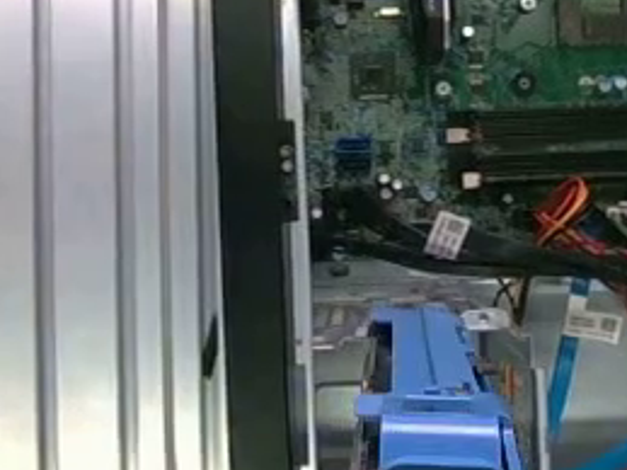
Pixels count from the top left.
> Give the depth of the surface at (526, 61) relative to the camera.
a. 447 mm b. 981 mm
a
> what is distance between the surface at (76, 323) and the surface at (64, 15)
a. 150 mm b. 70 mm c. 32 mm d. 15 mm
a
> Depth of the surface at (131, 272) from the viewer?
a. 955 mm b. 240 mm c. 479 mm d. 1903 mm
c
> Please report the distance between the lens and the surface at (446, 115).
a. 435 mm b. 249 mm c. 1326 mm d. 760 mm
a
